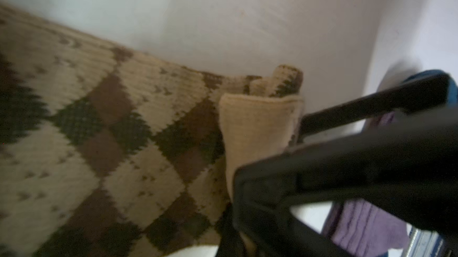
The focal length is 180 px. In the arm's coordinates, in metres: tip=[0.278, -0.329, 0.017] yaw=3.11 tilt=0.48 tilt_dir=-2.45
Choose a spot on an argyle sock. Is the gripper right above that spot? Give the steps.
Argyle sock: at (108, 140)
Spot straight below the gripper: (246, 202)
Error right in the image ≈ -0.058 m
Error up in the image ≈ 0.042 m
Image right, in the arm's axes = (cos(yaw), sin(yaw)) = (cos(3.11), sin(3.11)) = (-1.000, 0.032)
Image up, in the arm's axes = (-sin(yaw), cos(yaw)) = (-0.032, -1.000)
Move = error right × image right + error up × image up = -0.058 × (-1.000, 0.032) + 0.042 × (-0.032, -1.000) = (0.057, -0.044) m
Target = tip + move = (0.278, -0.329) + (0.057, -0.044) = (0.335, -0.373) m
Length of the move = √(0.057² + (-0.044)²) = 0.072 m
Lined up (within 0.02 m)? 0.072 ≥ 0.02, so no
